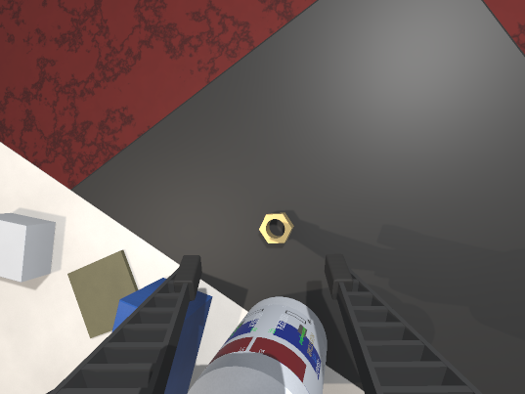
Input: To center the tile at (x=102, y=290) on the gripper's axis, what sideways and vertical motion is required? Measure in cm. Number only. Use signs: + is right and down.
Output: -13, 7
Input: Euclidean distance, fingertips → the bottle at (x=264, y=368)? Measure in cm. Number only.
Output: 5
Input: Say the move that gets the fingers lined up with point (x=460, y=9). Measure in cm. Number only. Count right and down as positive.
Output: 12, -12
